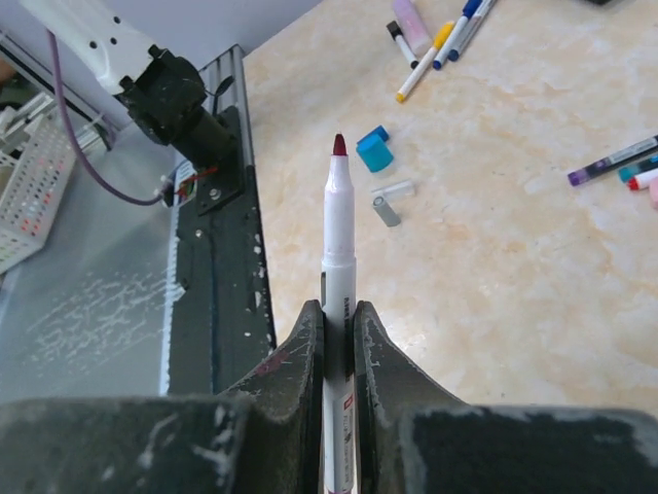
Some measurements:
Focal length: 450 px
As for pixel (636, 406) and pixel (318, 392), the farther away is pixel (636, 406).
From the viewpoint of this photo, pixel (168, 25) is 76.0 cm away.
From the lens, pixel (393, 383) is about 8.1 cm away.
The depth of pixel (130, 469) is 3.2 cm.
